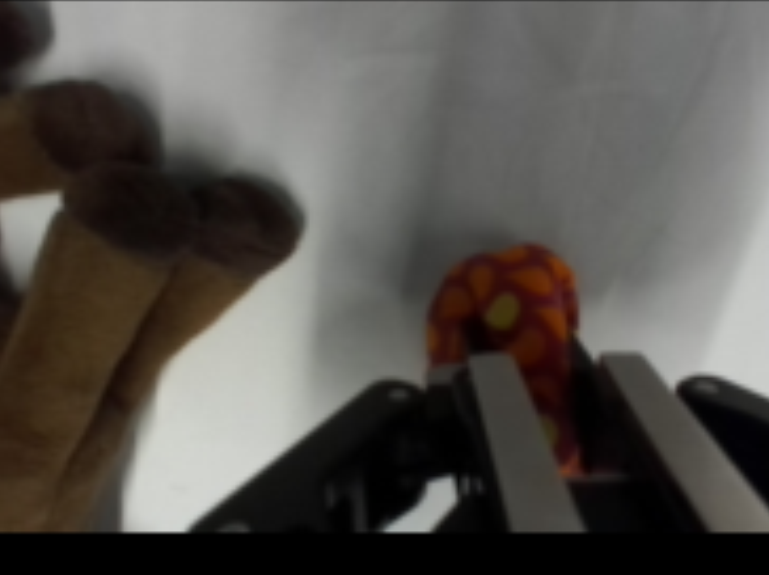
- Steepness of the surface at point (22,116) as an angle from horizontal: 20 degrees
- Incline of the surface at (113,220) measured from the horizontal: 25 degrees
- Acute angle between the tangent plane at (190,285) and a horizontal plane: 22 degrees
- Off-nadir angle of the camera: 18 degrees
